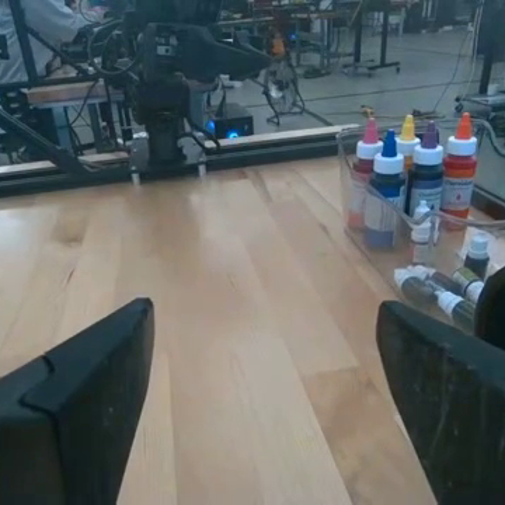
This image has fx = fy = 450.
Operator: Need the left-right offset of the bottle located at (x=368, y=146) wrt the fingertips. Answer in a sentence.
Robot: I'd say 5.2 inches to the right.
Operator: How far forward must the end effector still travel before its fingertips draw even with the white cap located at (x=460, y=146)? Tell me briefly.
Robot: About 14.2 inches, forward only.
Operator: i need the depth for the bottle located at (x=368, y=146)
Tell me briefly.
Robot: Roughly 17.8 inches from the viewpoint.
